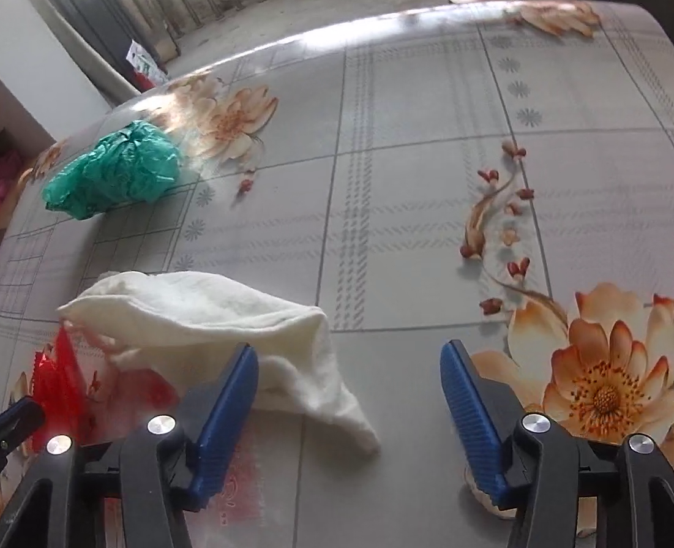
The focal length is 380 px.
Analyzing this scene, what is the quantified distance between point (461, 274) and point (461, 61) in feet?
0.504

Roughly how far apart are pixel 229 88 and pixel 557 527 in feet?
1.094

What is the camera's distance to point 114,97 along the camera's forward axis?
112.0cm

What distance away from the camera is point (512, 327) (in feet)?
0.442

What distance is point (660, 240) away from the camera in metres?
0.124

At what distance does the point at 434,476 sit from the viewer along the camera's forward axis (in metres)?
0.120

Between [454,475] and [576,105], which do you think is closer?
[454,475]

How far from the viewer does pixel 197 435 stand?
0.252 feet

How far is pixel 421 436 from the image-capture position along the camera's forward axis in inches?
5.05

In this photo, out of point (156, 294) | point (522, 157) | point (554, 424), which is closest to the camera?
point (554, 424)

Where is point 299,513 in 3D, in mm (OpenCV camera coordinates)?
(-16, 95, 128)

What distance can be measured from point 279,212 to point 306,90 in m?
0.106

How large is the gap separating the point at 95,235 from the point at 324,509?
263 millimetres

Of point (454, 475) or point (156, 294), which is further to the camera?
point (156, 294)

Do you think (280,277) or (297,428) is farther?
(280,277)

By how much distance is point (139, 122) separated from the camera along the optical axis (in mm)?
227

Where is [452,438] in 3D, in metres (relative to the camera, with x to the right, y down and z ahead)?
(0.041, 0.061, 0.124)

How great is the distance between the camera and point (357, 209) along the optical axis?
0.184m

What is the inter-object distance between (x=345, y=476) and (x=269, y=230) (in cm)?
12.7

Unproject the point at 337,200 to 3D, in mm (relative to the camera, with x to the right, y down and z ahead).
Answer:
(0, -38, 191)

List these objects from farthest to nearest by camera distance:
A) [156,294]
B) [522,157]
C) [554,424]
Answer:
[522,157]
[156,294]
[554,424]

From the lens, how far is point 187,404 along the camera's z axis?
89 mm

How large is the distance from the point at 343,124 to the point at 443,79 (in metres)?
0.071
